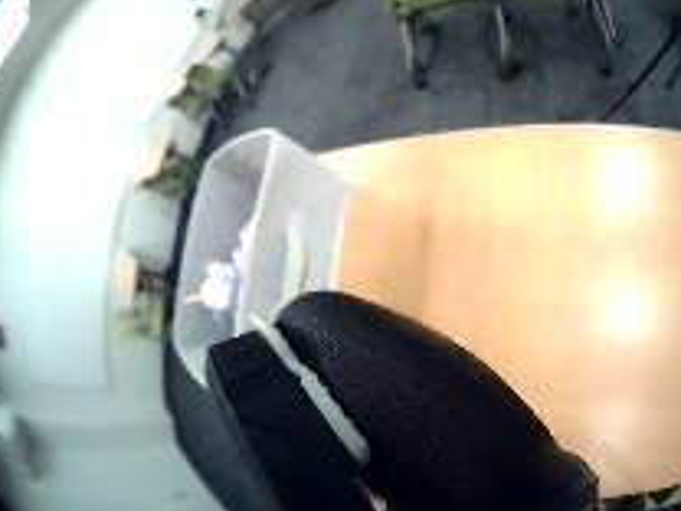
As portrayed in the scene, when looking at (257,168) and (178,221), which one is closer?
(257,168)

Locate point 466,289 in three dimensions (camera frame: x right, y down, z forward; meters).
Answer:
(0.147, 0.044, 0.283)

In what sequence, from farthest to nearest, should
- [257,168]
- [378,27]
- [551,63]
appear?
[378,27] → [551,63] → [257,168]

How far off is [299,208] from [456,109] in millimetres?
1117

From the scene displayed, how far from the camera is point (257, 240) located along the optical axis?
27.7 cm

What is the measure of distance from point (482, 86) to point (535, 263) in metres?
1.169

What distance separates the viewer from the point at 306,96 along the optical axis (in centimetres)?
167.3

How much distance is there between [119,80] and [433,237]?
10.289 ft

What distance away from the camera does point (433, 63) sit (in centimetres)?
110.0

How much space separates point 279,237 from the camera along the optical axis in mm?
304

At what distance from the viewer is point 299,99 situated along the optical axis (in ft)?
5.603

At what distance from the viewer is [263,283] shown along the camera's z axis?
293mm

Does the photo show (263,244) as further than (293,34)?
No

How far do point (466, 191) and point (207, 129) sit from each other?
3166 millimetres

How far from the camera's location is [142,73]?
1753 millimetres

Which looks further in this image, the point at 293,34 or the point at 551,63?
the point at 293,34

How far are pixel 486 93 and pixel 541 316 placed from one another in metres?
1.176

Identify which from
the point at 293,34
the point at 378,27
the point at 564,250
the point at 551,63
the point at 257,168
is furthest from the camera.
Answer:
the point at 293,34

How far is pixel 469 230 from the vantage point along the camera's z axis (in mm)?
285

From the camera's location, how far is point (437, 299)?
11.90 inches

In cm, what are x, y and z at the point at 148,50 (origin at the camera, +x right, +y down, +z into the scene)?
(-211.1, -210.6, 171.0)

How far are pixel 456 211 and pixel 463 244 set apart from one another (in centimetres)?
4.2

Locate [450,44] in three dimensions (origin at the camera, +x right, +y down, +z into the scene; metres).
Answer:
(0.638, -1.166, 1.045)
